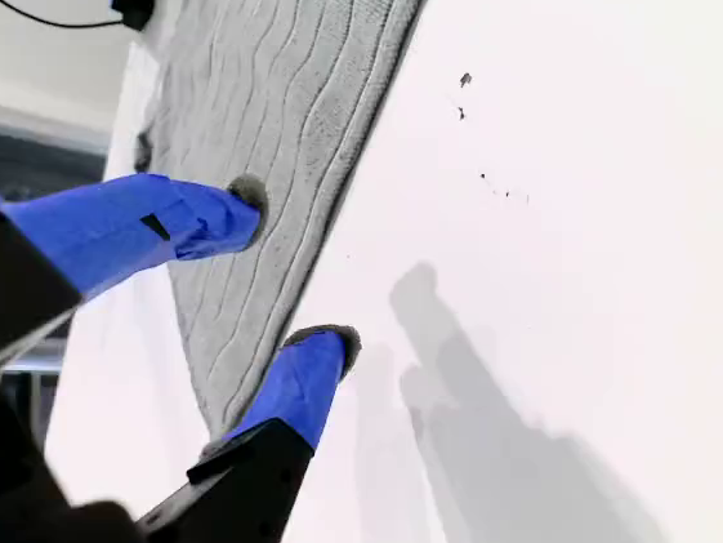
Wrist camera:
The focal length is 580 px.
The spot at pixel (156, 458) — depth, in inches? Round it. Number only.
11

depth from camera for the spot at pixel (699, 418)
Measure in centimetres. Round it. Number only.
8

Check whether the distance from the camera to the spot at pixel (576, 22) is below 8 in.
Yes.

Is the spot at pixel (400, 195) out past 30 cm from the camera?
No.

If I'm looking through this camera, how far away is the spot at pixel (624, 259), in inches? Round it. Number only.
4

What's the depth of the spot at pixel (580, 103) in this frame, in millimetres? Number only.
102

